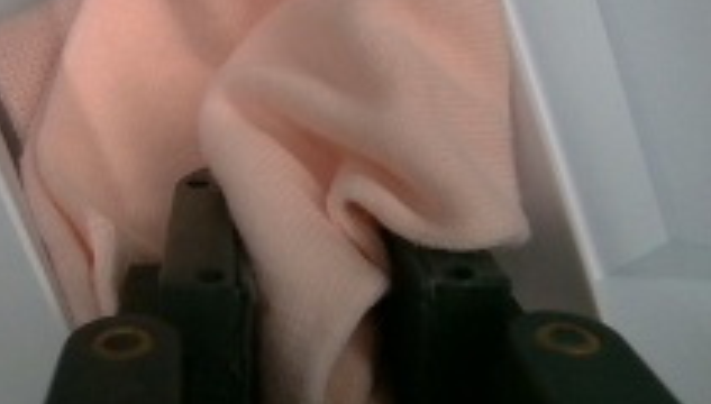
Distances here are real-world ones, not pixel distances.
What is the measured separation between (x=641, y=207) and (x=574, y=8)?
0.145ft

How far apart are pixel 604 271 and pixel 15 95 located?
123 mm

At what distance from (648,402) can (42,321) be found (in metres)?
0.093

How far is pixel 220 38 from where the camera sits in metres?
0.088

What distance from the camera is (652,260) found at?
0.163 metres

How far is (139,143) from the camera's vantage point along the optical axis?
9.0 cm

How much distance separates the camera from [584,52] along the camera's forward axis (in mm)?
157

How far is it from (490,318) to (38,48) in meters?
0.066

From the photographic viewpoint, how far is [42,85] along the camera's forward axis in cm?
9.2

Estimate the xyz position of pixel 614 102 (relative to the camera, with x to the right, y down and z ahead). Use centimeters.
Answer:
(5.2, -2.1, 16.1)

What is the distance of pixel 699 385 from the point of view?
172 mm

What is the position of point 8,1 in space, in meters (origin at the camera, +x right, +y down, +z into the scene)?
(-0.056, -0.032, 0.110)

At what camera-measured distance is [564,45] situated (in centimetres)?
15.5

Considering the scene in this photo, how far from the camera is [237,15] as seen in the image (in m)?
0.086

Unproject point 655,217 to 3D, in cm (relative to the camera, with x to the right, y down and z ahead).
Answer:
(6.2, 0.3, 16.6)

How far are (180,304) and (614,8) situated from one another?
0.120 m

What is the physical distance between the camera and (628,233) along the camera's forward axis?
0.538 feet
